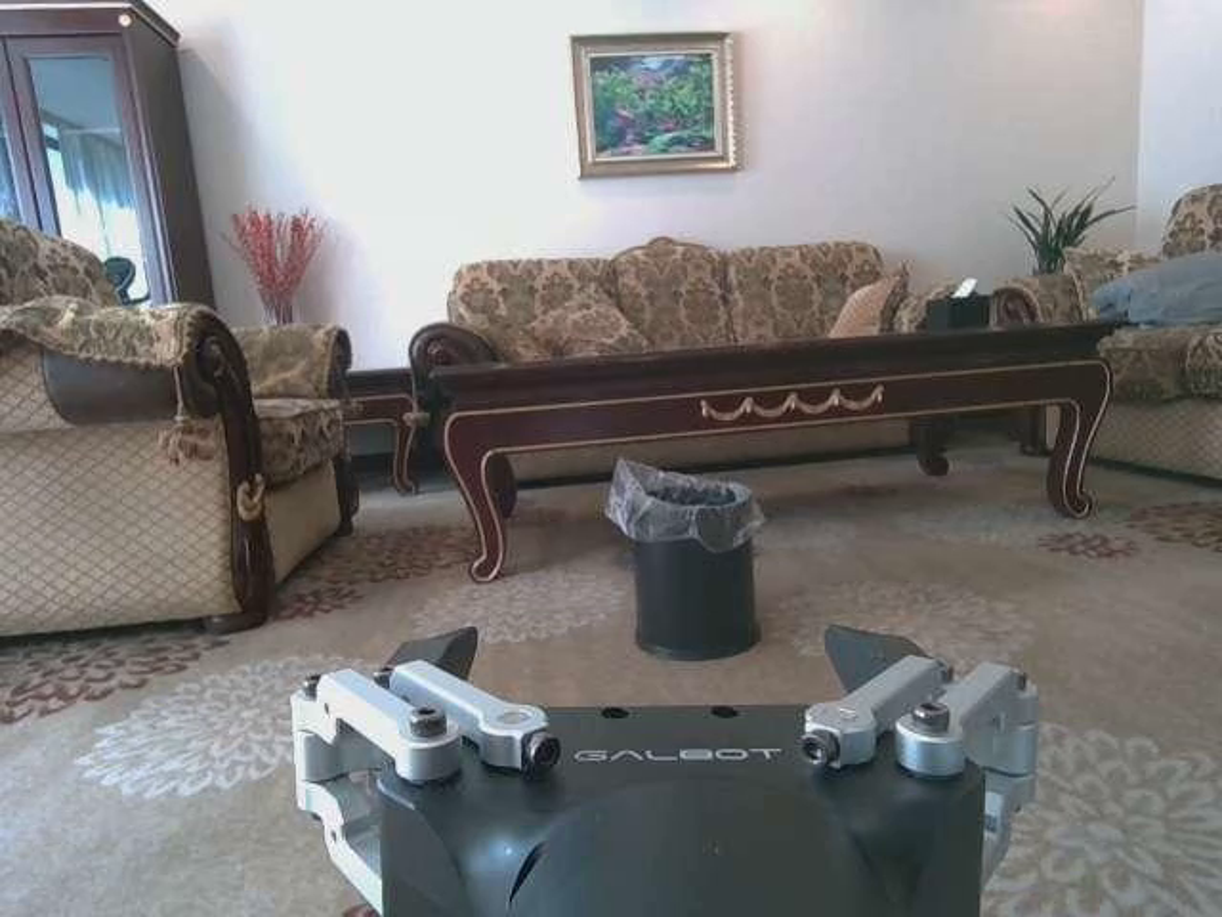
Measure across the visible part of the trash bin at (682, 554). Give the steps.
Actual size ≈ 33.6 cm
Opposite edges: (679, 657), (685, 476)
Size in the image = √((685 - 679)² + (657 - 476)²) = 181 px
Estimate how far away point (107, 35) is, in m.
3.010
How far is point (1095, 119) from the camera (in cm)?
390.5
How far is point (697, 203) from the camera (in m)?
3.776
